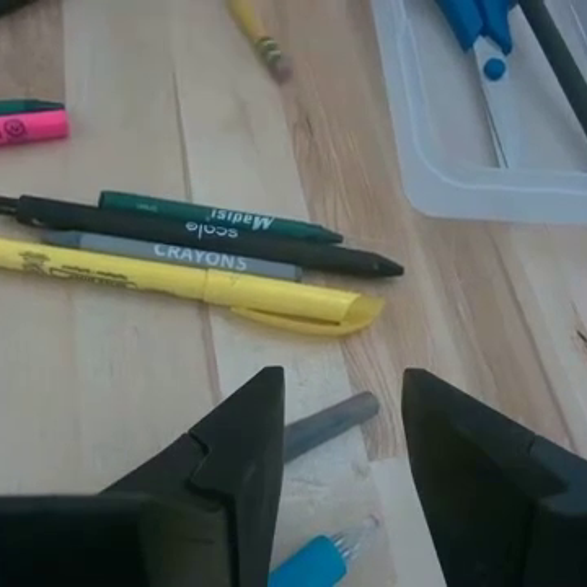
Query: Does the left half of the photo contain less or more of the black pen at pixel column 571, row 98 than the right half?
[A] more
[B] less
Result: [B] less
Query: Suppose each object is pasted where the other one was. Is the blue pen at pixel column 318, row 561 now to the left or right of the black pen at pixel column 571, row 98?
[A] left
[B] right
Result: [B] right
Query: Suppose a depth-based mist overlay is applied to the picture. Which of the grey marker at pixel column 326, row 428 or the black pen at pixel column 571, row 98 would be hidden less by the mist?
[A] the black pen
[B] the grey marker
Result: [B] the grey marker
